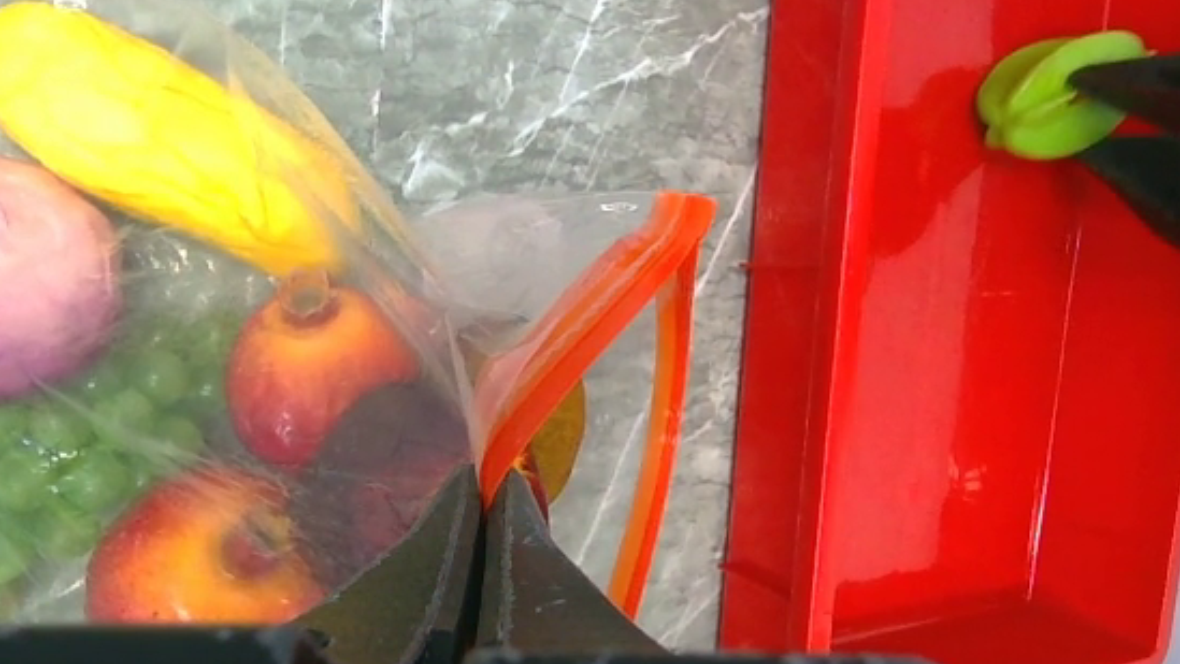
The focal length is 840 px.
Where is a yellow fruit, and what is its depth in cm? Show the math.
Pixel: (117, 114)
Edges: (129, 211), (198, 72)
Span in pixels = sqrt((198 - 129)^2 + (211 - 72)^2) = 155 px
True span ≈ 4.5 cm
Distance = focal length * true span / span in pixels = 840 * 4.5 / 155 = 24.4 cm
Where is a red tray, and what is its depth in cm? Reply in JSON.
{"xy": [976, 362], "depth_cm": 48.5}
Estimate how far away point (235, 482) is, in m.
0.274
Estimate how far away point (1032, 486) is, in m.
0.527
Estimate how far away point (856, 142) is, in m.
0.322
